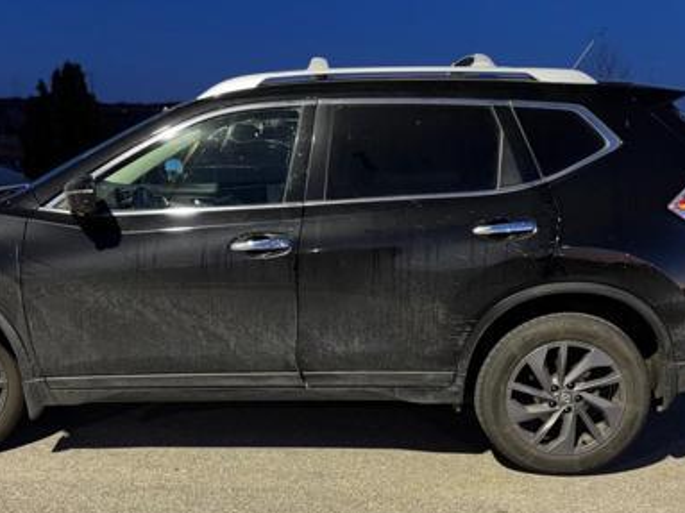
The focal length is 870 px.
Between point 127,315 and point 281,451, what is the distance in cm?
110

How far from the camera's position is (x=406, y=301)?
4167 millimetres

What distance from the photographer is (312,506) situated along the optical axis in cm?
385

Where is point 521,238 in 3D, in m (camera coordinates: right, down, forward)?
(0.84, -0.08, 4.16)

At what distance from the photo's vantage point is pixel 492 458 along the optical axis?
4.52 meters

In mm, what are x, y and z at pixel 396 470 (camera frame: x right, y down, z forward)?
(267, 1069, 4299)

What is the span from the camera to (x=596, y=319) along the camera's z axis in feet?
14.0

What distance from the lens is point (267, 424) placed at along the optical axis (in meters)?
4.91

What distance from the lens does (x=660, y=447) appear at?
4.74 meters

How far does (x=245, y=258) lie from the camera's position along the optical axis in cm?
409

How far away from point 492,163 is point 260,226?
1.16m

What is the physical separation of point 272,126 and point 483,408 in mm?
1722

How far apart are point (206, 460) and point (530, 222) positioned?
199 centimetres

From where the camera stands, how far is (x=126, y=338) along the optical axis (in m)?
4.14

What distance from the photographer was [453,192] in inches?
165

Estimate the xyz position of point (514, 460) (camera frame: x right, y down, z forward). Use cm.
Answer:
(85, 101, 428)

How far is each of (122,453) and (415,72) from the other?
247 cm

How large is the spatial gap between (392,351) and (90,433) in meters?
1.80
